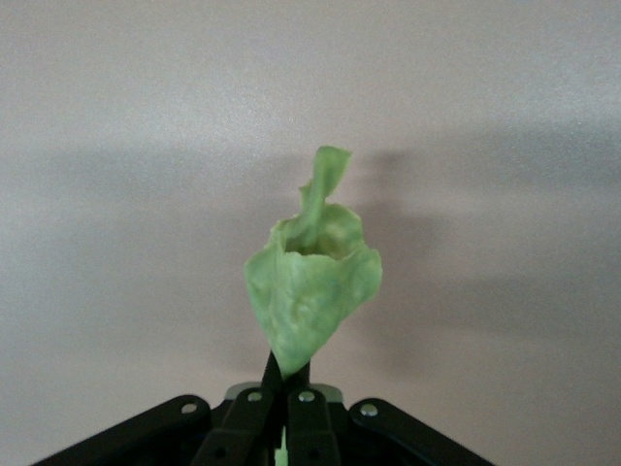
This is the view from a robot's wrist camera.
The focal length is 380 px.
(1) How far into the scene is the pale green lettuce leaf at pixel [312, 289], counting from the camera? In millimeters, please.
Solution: 126 mm.
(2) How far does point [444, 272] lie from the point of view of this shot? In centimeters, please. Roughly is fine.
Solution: 22 cm.
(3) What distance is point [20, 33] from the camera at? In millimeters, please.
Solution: 235 mm.
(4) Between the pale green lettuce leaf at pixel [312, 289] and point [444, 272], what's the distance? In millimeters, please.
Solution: 126 mm.
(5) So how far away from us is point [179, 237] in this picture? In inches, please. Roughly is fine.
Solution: 10 in.
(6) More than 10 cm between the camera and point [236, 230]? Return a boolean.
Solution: True
